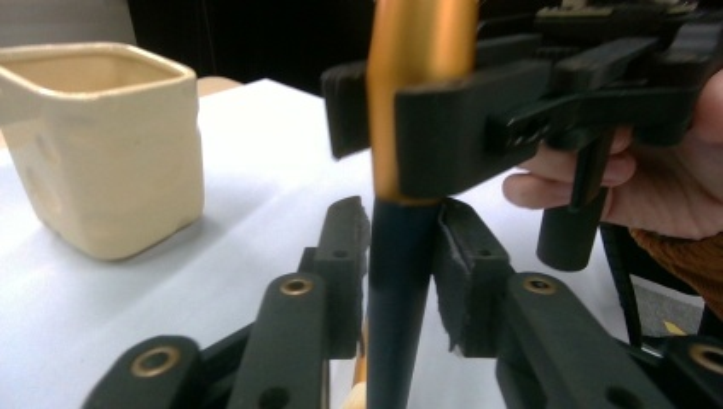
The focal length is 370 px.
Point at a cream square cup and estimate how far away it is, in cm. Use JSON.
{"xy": [99, 99], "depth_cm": 17.5}
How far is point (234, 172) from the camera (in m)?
0.34
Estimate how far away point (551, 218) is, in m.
0.17
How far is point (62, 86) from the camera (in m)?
0.22
